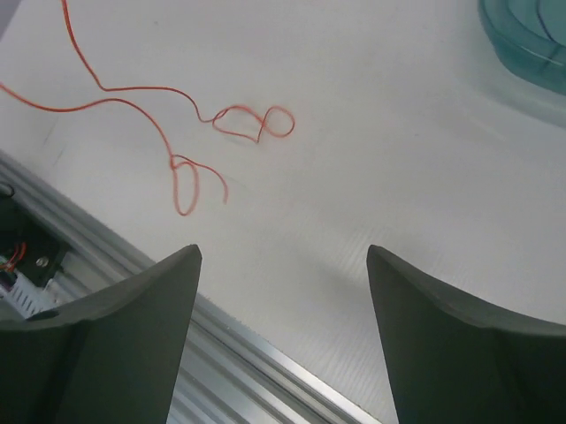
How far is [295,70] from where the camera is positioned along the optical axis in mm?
404

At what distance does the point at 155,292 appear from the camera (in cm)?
10.0

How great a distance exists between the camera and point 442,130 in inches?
13.62

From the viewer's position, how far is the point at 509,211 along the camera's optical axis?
0.317m

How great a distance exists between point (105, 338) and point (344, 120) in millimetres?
346

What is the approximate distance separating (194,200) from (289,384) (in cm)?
23.1

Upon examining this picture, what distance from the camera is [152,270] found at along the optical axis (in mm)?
111

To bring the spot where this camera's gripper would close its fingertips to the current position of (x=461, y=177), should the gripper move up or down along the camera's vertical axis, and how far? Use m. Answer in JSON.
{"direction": "up", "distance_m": 0.053}

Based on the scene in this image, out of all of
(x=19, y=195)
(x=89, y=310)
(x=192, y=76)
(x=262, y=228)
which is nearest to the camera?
(x=89, y=310)

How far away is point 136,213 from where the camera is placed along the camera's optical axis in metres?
0.436

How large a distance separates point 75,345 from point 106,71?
1.729ft

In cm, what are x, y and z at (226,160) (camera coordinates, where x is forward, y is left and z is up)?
(41.1, 7.0, 6.4)

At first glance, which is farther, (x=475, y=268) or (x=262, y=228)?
(x=262, y=228)

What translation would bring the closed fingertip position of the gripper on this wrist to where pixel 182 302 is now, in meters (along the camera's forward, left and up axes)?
(-0.024, 0.036, -0.015)

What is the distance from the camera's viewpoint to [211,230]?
402mm

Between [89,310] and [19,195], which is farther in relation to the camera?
[19,195]

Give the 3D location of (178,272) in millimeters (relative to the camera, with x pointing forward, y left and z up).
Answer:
(120, 37, -20)

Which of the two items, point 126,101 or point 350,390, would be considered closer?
point 350,390

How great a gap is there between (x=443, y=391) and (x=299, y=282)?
0.289 meters

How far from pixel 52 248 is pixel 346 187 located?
391 millimetres

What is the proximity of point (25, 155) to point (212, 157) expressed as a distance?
0.315 m

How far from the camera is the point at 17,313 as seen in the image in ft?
1.537

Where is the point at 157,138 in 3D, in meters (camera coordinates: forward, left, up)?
(0.444, 0.165, 0.098)

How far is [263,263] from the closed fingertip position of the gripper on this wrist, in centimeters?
23.3

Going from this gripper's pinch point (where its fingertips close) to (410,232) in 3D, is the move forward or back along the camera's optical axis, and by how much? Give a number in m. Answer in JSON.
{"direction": "forward", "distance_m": 0.190}

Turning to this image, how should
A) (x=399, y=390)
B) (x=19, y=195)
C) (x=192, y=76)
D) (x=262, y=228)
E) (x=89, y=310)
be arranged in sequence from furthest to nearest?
1. (x=19, y=195)
2. (x=192, y=76)
3. (x=262, y=228)
4. (x=399, y=390)
5. (x=89, y=310)

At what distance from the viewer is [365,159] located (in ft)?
1.194
